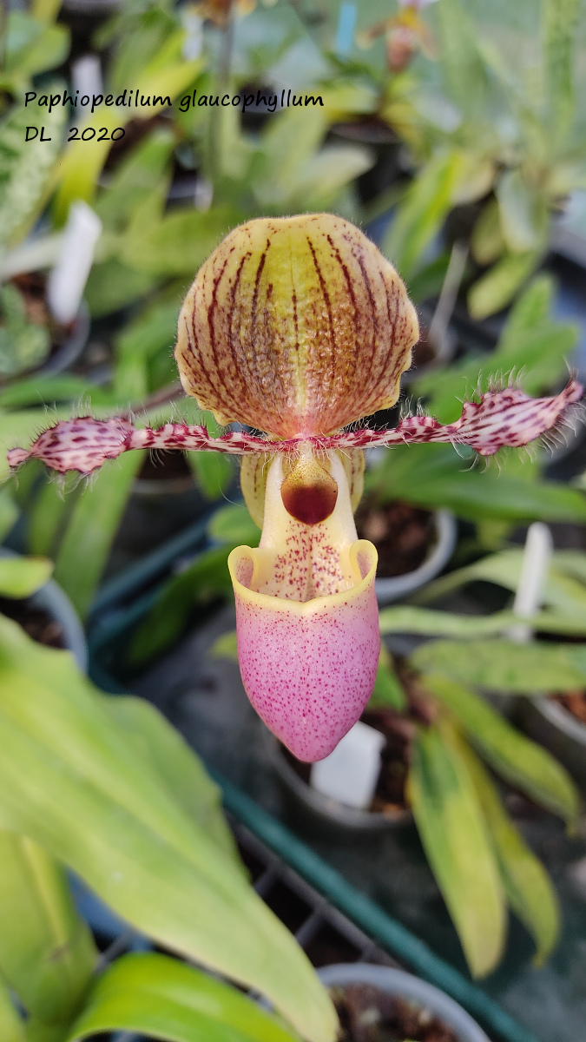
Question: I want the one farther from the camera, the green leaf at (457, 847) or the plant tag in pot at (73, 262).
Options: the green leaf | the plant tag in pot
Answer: the plant tag in pot

